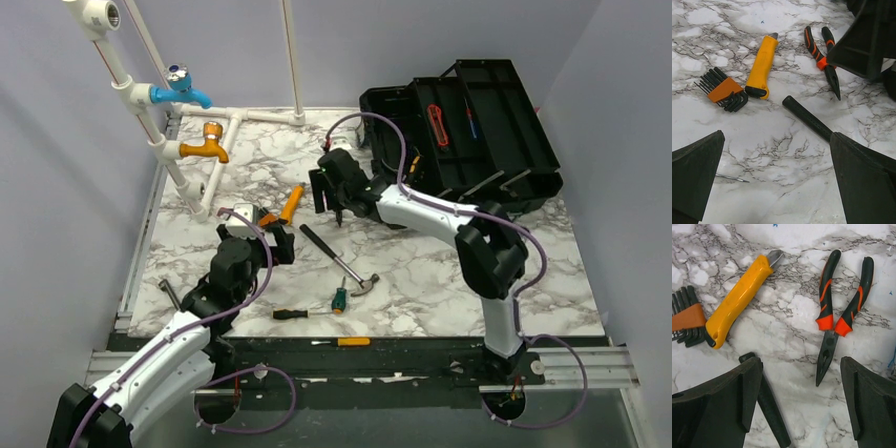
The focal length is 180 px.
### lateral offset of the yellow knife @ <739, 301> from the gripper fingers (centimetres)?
left: 7.6

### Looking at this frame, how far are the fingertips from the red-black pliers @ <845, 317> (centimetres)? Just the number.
8.9

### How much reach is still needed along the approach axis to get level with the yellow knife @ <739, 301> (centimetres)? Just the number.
9.4

